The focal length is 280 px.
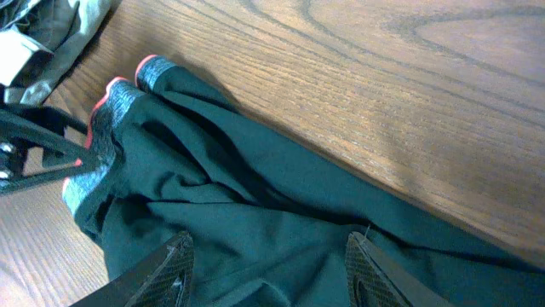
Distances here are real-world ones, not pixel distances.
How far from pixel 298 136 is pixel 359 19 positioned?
0.128 meters

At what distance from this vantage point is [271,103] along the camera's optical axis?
269 millimetres

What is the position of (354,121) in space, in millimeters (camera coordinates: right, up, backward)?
(72, 26, -236)

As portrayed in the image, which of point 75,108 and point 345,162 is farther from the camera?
point 75,108

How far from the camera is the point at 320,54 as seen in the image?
266mm

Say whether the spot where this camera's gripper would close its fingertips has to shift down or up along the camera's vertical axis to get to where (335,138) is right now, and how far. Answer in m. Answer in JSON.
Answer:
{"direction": "up", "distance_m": 0.046}

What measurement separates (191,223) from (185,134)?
0.261 feet

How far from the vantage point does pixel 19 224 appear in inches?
13.66

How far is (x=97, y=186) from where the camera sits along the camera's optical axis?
278 mm

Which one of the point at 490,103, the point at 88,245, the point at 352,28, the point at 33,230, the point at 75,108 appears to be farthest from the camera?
the point at 75,108

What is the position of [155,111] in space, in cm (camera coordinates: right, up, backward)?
(-10.9, 3.9, -26.1)

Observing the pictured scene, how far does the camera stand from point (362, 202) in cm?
21.0

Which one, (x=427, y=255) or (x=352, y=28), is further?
(x=352, y=28)

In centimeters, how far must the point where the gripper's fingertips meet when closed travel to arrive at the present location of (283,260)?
12.5

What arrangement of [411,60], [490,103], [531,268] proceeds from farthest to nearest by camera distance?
1. [411,60]
2. [490,103]
3. [531,268]

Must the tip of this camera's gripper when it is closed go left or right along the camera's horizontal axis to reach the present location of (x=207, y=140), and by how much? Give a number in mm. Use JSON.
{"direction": "left", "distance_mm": 57}

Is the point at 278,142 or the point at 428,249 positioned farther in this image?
the point at 278,142

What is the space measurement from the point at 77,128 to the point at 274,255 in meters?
0.252

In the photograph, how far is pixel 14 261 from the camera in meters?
0.331

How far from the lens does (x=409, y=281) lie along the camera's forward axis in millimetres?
64

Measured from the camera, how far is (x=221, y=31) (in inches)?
12.57

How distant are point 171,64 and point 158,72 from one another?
1.6 cm

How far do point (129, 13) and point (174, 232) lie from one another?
33.2 cm

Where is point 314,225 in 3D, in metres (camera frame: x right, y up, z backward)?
(0.034, -0.056, -0.212)

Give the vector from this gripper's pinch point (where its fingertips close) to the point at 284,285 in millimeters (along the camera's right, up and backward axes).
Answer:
(11, -63, -109)

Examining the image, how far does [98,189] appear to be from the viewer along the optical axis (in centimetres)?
27.8

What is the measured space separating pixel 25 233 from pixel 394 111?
44.2 centimetres
